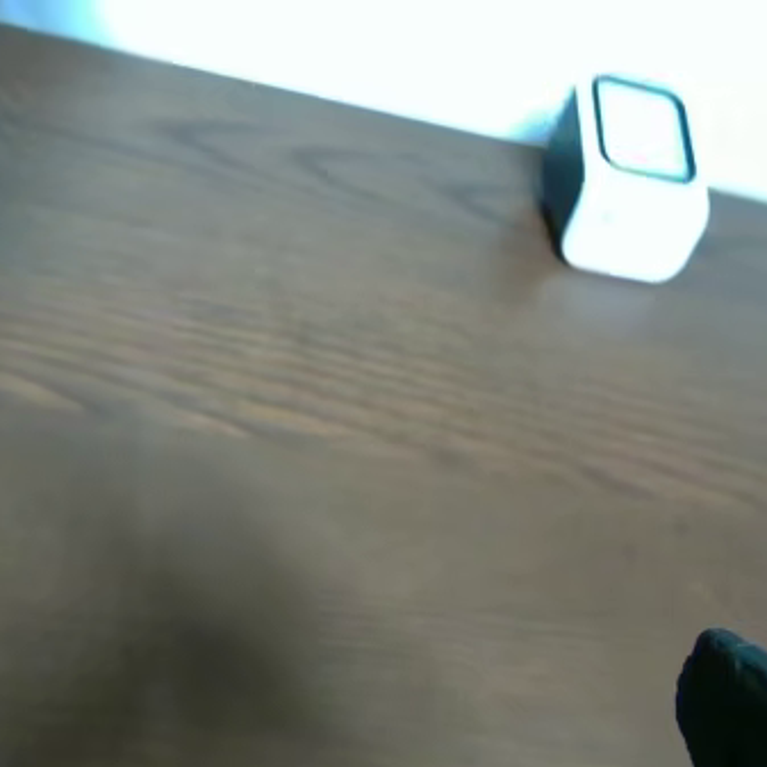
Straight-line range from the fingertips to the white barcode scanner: forty-five centimetres.
